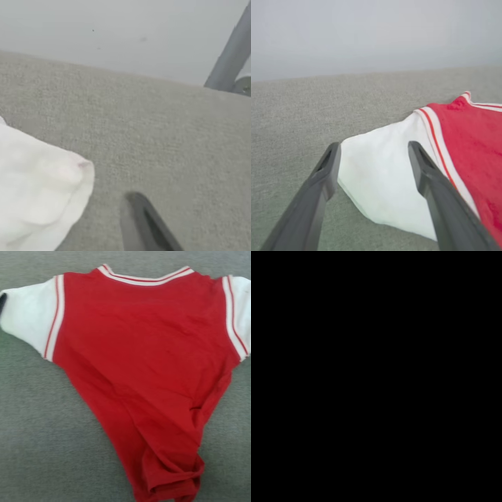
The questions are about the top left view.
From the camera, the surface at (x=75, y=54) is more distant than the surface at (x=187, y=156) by 21.2 centimetres.
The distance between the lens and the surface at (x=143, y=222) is 9.4 centimetres.
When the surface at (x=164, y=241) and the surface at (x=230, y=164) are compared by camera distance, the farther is the surface at (x=230, y=164).
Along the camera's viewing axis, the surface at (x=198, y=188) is 28.5 centimetres out.
